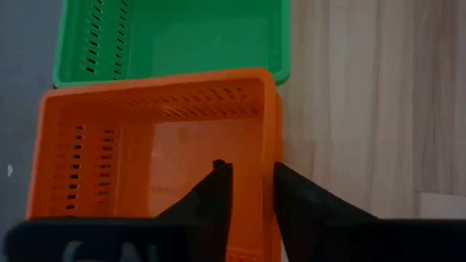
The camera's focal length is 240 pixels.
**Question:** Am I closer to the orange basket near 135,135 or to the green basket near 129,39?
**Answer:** The orange basket.

